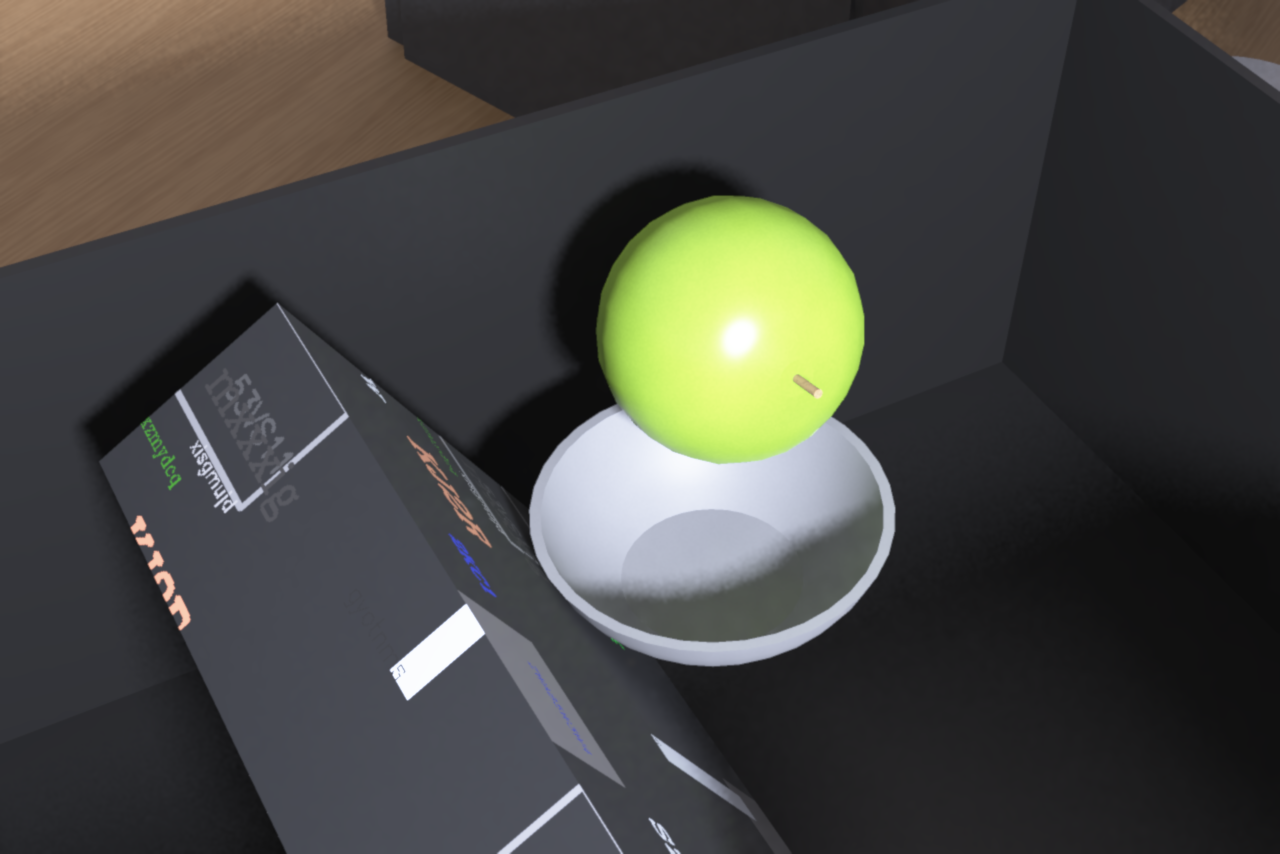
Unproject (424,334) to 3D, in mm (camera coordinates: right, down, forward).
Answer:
(-62, -27, 544)

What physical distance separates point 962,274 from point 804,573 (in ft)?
0.560

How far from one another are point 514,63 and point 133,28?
0.192m

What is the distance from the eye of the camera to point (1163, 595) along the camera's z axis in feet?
2.022

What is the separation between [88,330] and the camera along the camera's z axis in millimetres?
484

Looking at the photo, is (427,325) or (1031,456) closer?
(427,325)

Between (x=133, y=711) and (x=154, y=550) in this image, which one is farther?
(x=133, y=711)

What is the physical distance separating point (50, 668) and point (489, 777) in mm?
234

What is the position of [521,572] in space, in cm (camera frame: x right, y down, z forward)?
(-3.0, 3.7, 47.2)

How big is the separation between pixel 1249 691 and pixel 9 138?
541 millimetres

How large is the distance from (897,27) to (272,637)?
0.893 feet

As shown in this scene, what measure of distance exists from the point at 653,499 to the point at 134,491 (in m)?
0.155

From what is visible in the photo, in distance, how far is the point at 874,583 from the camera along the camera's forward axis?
2.026 ft

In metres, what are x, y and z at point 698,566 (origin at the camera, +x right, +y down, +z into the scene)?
(0.017, 0.039, 0.530)

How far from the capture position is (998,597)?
614 mm

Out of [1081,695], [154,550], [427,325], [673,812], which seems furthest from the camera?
[1081,695]

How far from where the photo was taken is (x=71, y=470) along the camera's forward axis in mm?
511

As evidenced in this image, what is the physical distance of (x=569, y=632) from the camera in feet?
1.534

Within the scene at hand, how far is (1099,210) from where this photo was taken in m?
0.616

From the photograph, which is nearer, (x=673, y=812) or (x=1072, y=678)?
(x=673, y=812)

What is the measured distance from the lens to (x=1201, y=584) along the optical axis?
620 mm

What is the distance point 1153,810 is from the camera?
0.555 metres

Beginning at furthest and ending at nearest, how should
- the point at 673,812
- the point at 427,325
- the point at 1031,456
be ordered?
the point at 1031,456
the point at 427,325
the point at 673,812
